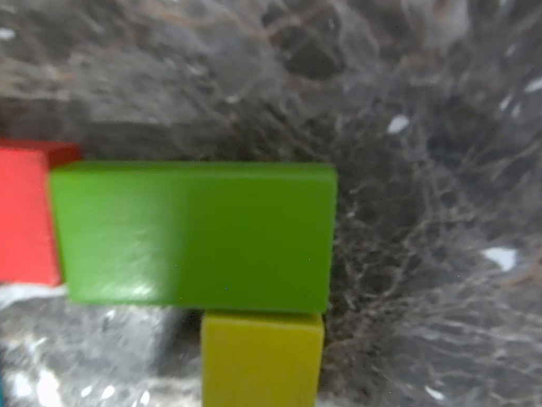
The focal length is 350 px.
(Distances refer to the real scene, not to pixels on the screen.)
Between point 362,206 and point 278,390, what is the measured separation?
46 mm

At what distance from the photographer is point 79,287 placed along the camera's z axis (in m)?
0.078

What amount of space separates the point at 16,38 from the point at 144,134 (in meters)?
0.035

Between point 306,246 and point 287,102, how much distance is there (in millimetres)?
31

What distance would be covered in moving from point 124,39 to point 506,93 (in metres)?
0.084

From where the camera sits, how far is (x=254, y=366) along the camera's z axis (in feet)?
0.267

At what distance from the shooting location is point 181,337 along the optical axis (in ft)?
0.322

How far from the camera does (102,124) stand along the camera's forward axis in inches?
3.31

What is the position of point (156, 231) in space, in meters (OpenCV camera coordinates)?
(-0.025, 0.006, 0.075)

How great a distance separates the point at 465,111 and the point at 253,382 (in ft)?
0.247

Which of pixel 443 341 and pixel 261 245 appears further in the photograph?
pixel 443 341

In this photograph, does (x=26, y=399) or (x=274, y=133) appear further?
(x=26, y=399)

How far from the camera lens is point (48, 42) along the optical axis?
3.14 inches

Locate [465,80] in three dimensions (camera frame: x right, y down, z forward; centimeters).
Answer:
(4.1, -2.4, 8.2)

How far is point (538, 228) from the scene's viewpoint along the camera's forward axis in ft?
0.292

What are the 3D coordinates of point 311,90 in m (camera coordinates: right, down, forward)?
(0.009, -0.023, 0.082)

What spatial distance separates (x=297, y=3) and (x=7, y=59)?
0.068 metres

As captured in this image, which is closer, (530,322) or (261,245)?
(261,245)

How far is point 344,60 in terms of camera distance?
3.17 inches

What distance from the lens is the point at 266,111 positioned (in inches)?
3.28

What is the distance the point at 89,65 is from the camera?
3.19 inches
